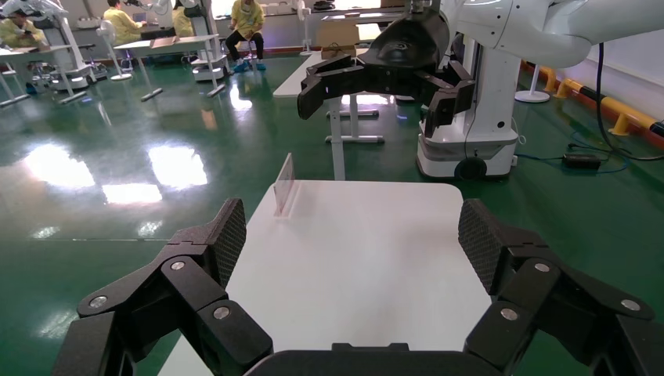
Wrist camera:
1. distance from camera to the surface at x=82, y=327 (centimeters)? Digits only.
8.2
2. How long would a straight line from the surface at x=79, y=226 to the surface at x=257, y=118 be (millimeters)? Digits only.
1717
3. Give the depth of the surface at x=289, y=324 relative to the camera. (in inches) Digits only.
23.7
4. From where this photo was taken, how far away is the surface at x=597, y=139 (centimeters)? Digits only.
230.6
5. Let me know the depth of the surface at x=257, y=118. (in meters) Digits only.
3.184
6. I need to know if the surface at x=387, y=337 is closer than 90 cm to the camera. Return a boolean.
true
